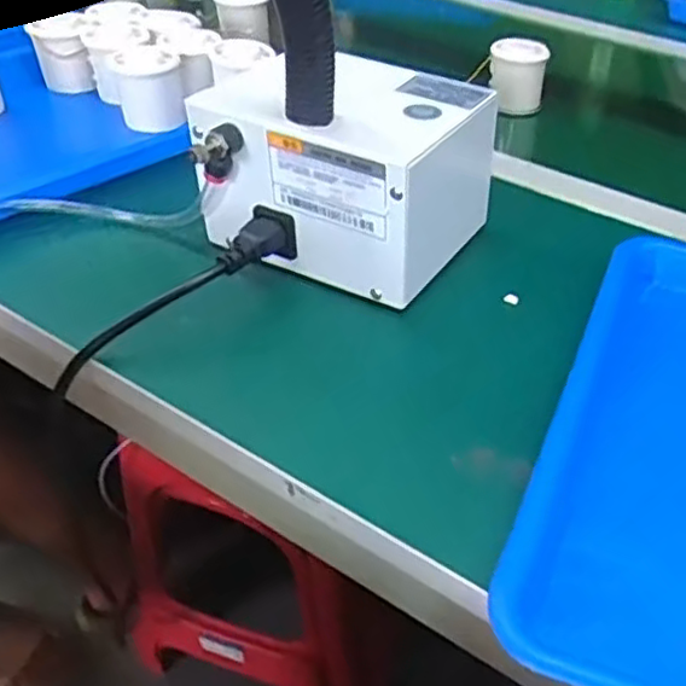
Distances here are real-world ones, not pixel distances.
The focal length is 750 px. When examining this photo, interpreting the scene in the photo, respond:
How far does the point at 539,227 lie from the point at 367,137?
7.48 inches

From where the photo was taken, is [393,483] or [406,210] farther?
[406,210]

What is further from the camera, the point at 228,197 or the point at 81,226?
the point at 81,226

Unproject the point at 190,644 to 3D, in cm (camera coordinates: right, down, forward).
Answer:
(-19.2, 38.5, 98.4)

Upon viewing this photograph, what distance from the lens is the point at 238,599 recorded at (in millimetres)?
924

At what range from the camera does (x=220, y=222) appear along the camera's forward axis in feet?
1.71

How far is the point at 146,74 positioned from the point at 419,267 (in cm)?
32.1

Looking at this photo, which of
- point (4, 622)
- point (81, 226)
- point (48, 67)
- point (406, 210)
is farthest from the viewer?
point (4, 622)

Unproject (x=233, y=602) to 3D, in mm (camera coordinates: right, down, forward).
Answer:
(-129, 314, 927)

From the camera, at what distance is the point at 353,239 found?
470 millimetres

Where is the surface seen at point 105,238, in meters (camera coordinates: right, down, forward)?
(-0.164, -0.073, 0.560)

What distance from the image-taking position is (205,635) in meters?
0.96

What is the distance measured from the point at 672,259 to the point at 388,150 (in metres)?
0.21

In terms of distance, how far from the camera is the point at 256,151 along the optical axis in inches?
18.67

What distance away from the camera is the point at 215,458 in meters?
0.42

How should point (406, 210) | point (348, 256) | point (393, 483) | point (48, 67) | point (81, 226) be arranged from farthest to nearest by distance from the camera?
point (48, 67) > point (81, 226) > point (348, 256) > point (406, 210) > point (393, 483)

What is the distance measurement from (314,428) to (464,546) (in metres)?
0.12

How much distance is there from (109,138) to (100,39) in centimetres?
8.5

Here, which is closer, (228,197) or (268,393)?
(268,393)

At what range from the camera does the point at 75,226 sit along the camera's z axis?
0.56 m

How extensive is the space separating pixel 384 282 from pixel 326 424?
0.10 metres

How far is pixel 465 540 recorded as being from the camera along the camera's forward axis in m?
0.35

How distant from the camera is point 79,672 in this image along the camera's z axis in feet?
3.49
